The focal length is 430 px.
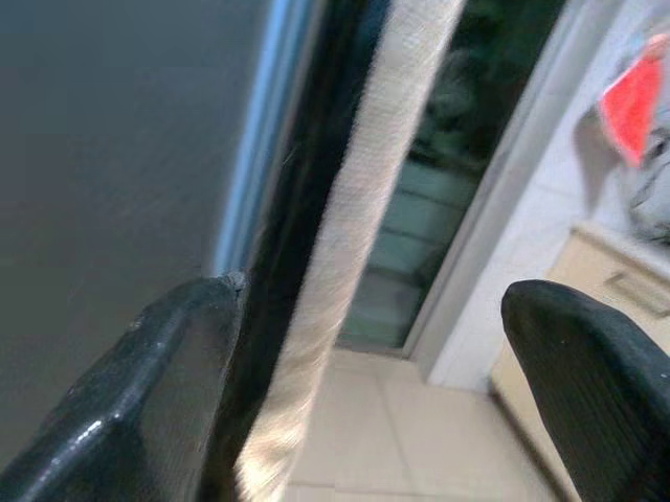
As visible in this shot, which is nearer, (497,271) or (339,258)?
(339,258)

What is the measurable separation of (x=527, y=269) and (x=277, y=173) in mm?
1160

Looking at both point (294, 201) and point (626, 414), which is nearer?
point (626, 414)

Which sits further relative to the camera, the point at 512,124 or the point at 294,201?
the point at 512,124

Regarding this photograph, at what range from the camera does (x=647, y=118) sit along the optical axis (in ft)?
3.046

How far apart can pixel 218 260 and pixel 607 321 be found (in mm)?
91

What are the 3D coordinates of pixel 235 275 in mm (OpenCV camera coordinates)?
(-28, 5, 116)

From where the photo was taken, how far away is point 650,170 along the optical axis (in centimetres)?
102.0

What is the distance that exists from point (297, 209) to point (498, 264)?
1111 millimetres

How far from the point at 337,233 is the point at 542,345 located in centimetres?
5.5

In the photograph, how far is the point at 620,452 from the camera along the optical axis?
0.208 ft

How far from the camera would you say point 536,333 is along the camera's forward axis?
8.7cm

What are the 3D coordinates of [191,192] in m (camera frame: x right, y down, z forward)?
(-0.039, -0.017, 0.115)

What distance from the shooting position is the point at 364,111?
0.100 m

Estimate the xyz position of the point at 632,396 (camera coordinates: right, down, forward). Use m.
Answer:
(0.042, 0.020, 0.060)

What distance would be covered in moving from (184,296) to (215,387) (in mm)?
22

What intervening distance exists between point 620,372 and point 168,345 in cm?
6.9

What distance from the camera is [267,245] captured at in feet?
0.364

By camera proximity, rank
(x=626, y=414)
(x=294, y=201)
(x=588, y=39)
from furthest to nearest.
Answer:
(x=588, y=39) → (x=294, y=201) → (x=626, y=414)

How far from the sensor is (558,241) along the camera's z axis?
3.613 feet

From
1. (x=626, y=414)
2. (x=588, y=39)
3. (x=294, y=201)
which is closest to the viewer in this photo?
(x=626, y=414)

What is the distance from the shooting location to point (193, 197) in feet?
0.378

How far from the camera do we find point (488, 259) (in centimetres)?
112.7
